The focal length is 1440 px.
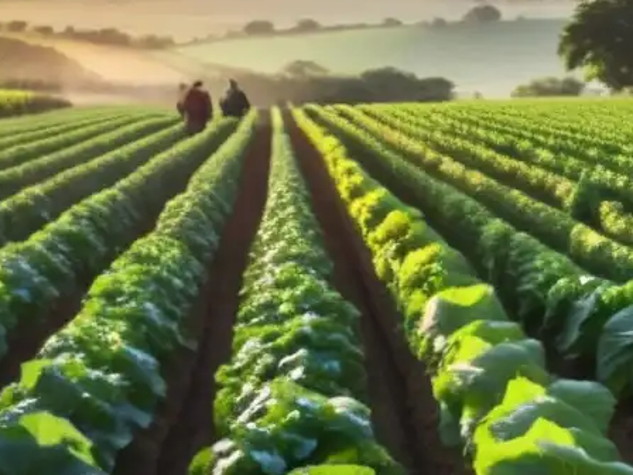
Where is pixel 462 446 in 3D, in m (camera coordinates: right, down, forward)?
(0.95, 1.36, 9.50)

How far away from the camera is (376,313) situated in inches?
630

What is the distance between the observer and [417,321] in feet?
39.7

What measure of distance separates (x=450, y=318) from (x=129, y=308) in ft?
8.89

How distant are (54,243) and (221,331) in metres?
3.00

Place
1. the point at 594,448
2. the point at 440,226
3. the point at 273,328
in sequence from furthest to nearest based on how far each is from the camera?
the point at 440,226 > the point at 273,328 > the point at 594,448

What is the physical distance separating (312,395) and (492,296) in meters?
3.35

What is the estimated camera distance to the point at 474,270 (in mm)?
17810

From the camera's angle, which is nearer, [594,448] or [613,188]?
[594,448]

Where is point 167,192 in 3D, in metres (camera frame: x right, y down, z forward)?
(-2.98, -0.89, 28.79)

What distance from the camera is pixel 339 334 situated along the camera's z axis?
32.2 feet

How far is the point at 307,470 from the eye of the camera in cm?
654

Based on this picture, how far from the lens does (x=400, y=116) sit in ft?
189

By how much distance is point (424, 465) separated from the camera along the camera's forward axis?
32.4 ft

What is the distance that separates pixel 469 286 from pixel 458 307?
4.54 ft

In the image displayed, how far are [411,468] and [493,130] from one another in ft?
109

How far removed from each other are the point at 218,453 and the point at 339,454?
724 millimetres

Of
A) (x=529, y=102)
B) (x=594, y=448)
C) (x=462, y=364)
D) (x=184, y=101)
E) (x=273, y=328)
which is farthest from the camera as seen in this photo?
(x=529, y=102)

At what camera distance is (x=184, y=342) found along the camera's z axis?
1274 cm

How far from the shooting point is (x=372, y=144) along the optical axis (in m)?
40.8

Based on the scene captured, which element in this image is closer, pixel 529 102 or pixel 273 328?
pixel 273 328

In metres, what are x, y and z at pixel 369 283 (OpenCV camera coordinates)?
(0.65, 0.57, 17.87)

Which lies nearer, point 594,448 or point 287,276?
point 594,448
